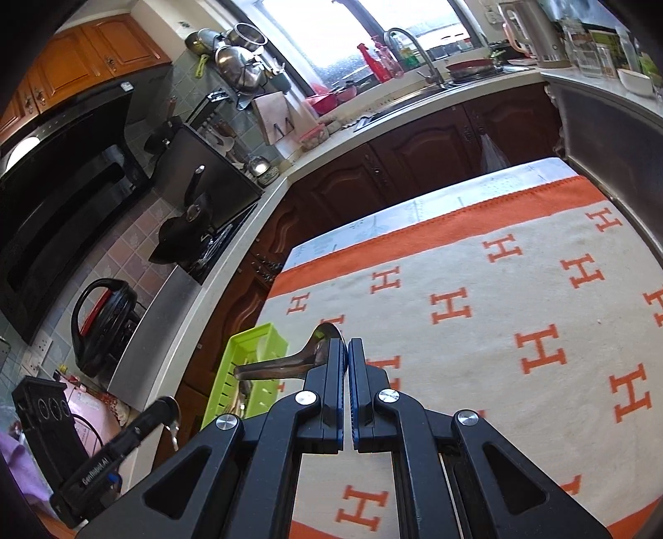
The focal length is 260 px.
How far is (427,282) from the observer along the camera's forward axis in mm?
324

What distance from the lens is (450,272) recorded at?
310mm

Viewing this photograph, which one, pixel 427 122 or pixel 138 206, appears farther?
pixel 138 206

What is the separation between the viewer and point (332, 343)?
0.12 m

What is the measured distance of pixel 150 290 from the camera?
0.84 m

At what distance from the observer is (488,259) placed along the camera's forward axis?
28.6cm

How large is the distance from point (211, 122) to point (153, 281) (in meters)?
0.78

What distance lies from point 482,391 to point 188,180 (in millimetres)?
1151

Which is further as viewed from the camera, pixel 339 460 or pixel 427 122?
pixel 427 122

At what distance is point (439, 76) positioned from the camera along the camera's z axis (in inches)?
32.31

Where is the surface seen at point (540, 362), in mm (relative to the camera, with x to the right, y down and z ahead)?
(183, 72, 174)

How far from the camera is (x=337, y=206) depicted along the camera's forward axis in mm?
1004

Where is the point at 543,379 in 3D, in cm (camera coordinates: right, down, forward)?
(17.9, 8.5, 16.3)

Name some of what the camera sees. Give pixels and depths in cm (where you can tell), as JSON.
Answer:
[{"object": "black kettle", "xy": [104, 324]}, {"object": "short metal spoon", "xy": [286, 363], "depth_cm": 16.5}, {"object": "steel counter", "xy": [613, 120]}]

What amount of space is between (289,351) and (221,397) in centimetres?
14.5

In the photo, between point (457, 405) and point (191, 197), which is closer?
point (457, 405)

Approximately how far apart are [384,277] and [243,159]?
103.6 cm

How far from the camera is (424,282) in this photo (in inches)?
12.86
